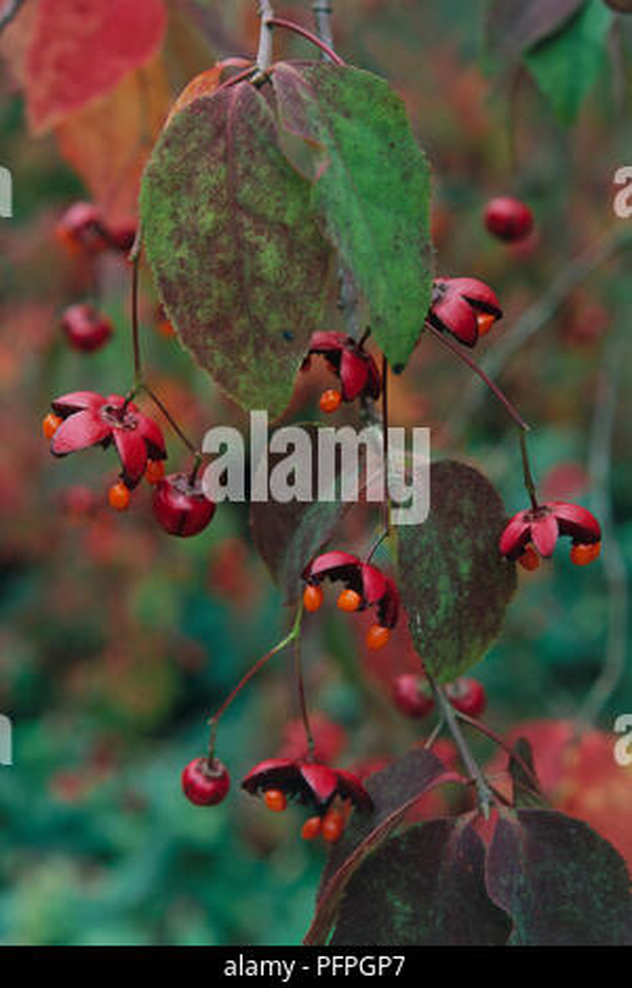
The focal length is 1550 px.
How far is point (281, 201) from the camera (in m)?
0.24
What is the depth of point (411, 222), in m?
0.24
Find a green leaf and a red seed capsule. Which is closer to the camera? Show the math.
Green leaf: at (234, 247), depth: about 24.3 cm
Red seed capsule: at (182, 506), depth: about 28.4 cm
Comparison: 24.3 < 28.4
Answer: green leaf
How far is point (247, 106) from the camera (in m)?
0.24
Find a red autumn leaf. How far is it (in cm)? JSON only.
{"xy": [376, 828], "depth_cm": 28.0}
